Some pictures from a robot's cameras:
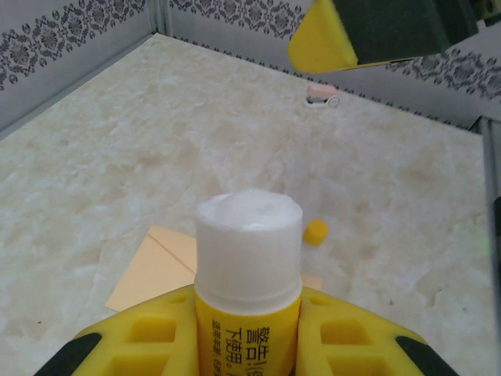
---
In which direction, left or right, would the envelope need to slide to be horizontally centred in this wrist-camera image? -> right
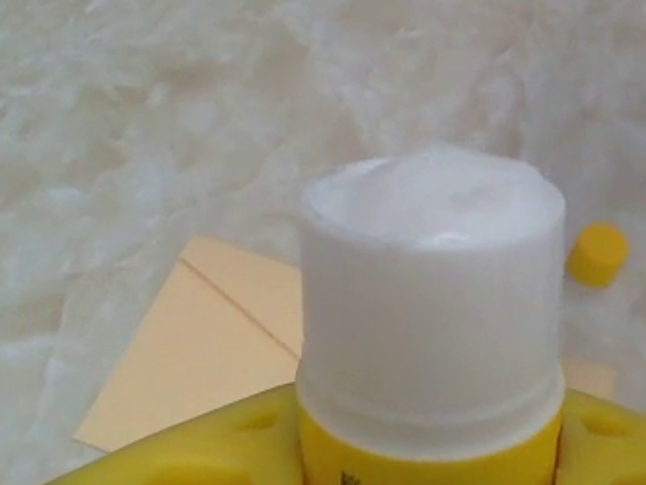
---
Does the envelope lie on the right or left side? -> left
